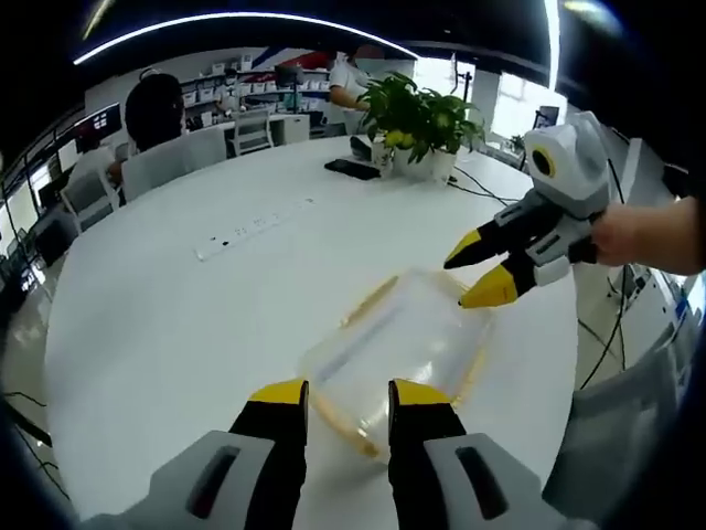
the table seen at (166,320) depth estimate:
9.3 in
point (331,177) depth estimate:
23.8 in
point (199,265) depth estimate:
12.5 in
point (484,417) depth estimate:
7.1 in
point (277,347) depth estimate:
9.3 in
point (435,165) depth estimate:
23.2 in
